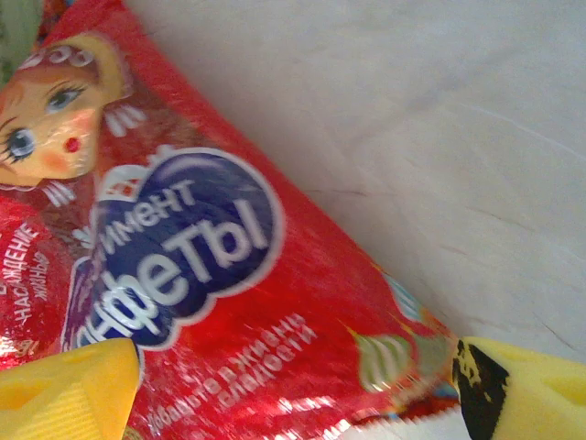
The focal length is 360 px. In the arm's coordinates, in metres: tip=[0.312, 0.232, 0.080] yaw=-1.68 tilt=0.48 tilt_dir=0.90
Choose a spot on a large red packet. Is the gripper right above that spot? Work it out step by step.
Large red packet: at (269, 332)
Where the gripper would land: (330, 310)
Error right in the image ≈ -0.017 m
Error up in the image ≈ -0.007 m
Image right, in the arm's axes = (cos(yaw), sin(yaw)) = (cos(-1.68), sin(-1.68)) = (-0.109, -0.994)
Image up, in the arm's axes = (-sin(yaw), cos(yaw)) = (0.994, -0.109)
Move = error right × image right + error up × image up = -0.017 × (-0.109, -0.994) + (-0.007) × (0.994, -0.109) = (-0.005, 0.018) m
Goal = tip + move = (0.312, 0.232) + (-0.005, 0.018) = (0.307, 0.250) m
Distance to move = √((-0.005)² + 0.018²) = 0.019 m
Lined up (within 0.02 m)? 0.019 < 0.02, so yes
